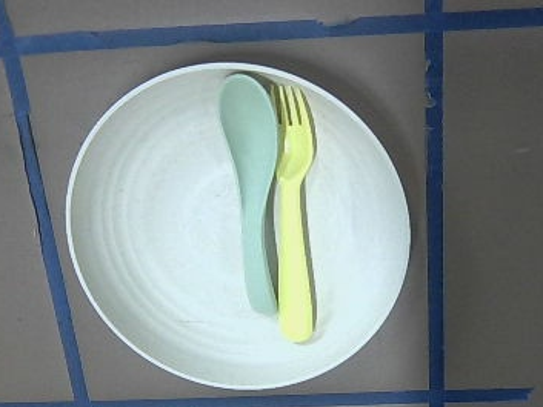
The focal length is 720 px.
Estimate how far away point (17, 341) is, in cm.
47.2
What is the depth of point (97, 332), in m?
0.469
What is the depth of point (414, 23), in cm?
39.5
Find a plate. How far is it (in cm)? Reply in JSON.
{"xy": [153, 200], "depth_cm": 43.5}
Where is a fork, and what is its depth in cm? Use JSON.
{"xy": [296, 311], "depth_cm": 44.0}
